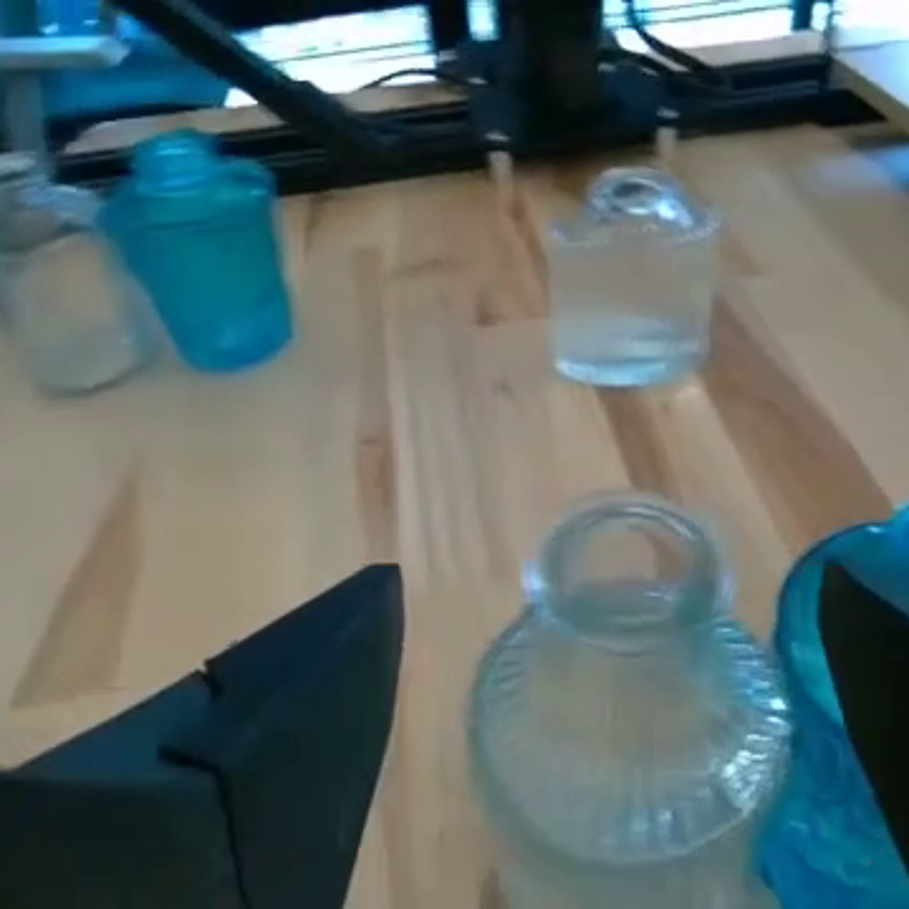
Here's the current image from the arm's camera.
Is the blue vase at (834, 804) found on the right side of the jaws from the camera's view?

yes

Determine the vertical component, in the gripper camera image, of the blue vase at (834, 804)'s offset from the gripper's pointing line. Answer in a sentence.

The up/down move of the end effector in its own frame that lines it up with the blue vase at (834, 804) is 2.4 inches down.

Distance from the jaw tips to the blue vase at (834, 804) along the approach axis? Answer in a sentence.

In the gripper's forward direction, the gap from the tips to the blue vase at (834, 804) measures 1.1 inches.

